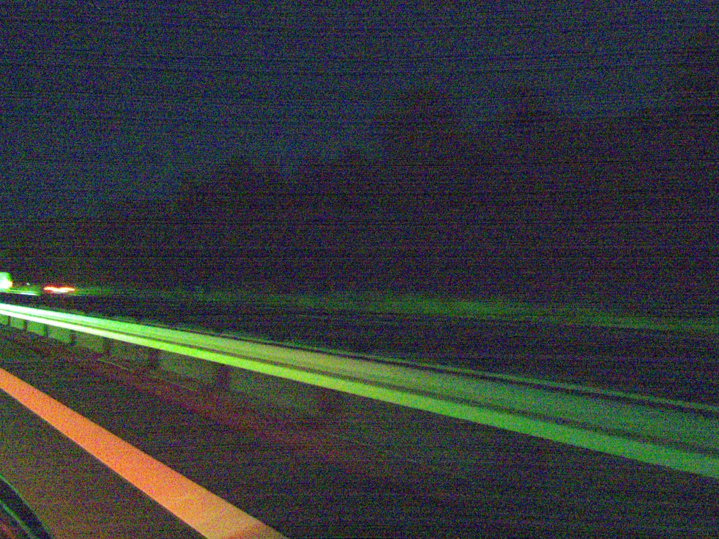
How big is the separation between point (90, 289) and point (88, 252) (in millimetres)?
10654

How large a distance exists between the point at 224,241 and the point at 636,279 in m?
37.5

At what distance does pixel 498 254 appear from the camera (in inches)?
1063

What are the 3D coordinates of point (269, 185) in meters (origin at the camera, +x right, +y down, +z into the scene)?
(-9.94, -9.02, 49.36)

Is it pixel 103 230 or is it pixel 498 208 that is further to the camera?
pixel 103 230

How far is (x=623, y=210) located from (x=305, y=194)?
25.2 m

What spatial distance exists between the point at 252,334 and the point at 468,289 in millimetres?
19028

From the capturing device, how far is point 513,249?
27.2m

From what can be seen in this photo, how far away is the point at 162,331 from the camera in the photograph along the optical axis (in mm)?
13378

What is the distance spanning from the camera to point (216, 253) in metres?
48.4

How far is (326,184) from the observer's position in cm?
4641

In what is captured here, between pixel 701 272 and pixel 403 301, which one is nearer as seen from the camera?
pixel 701 272

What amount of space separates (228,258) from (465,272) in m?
28.5

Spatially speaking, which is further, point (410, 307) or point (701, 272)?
point (410, 307)

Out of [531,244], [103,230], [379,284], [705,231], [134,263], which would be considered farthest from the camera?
[103,230]

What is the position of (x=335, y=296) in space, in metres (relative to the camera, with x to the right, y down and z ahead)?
(-1.87, 2.04, 34.45)

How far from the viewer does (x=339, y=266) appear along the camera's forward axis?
36215 mm

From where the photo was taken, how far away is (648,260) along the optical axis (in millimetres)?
22919

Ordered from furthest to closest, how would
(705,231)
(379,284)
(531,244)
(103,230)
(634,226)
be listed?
(103,230)
(379,284)
(531,244)
(634,226)
(705,231)

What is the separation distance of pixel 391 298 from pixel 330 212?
15.3 meters

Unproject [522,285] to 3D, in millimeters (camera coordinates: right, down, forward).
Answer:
(9729, 924, 26764)

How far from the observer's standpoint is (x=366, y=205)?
36602 millimetres

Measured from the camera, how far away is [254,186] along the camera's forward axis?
5234 cm
